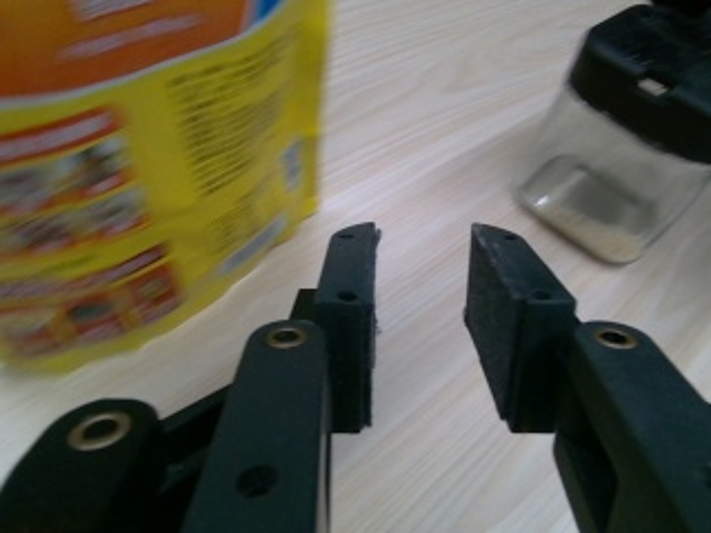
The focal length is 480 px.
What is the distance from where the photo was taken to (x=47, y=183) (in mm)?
116

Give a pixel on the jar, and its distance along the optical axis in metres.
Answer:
(598,189), 0.205 metres

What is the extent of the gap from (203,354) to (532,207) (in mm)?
167

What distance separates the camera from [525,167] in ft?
0.86

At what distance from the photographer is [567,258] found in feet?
0.75

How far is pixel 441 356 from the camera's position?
0.19m

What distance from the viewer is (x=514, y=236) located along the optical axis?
0.10 meters

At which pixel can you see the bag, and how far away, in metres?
(87, 143), 0.115 metres

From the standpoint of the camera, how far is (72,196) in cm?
12.1

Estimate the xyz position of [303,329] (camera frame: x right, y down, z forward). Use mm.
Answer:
(-8, 10, 77)

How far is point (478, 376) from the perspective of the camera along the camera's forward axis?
0.611 feet

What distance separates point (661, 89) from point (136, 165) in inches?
6.92

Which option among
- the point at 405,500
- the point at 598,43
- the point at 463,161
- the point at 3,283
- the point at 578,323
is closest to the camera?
the point at 578,323

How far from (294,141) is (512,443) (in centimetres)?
13.8

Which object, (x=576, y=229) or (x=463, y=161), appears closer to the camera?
(x=576, y=229)

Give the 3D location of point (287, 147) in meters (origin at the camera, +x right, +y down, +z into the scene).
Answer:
(-0.025, -0.044, 0.180)

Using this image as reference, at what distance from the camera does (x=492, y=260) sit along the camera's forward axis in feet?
0.30

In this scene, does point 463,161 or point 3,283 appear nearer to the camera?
point 3,283

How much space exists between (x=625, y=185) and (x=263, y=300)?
158mm
